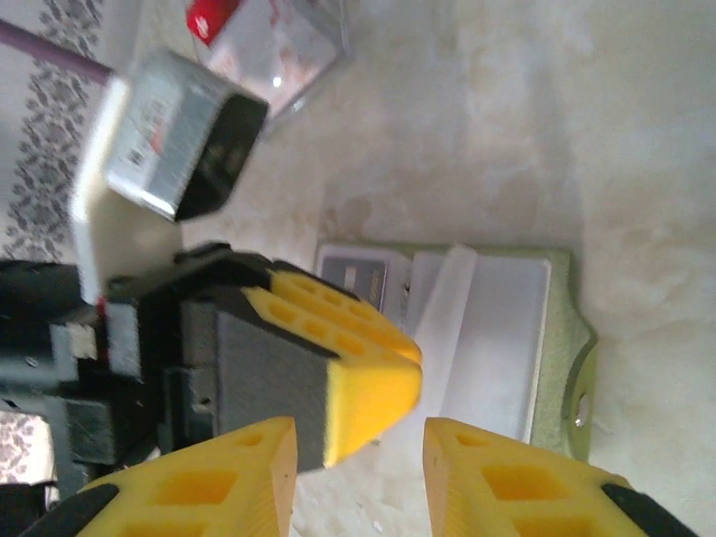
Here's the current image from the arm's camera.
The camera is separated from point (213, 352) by 12.8 cm.
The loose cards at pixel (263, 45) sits 28.1 cm from the camera.
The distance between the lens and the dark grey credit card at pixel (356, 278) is 23.8 cm.
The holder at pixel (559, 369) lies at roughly 16.9 cm from the camera.
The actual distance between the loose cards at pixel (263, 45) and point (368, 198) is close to 12.6 cm.
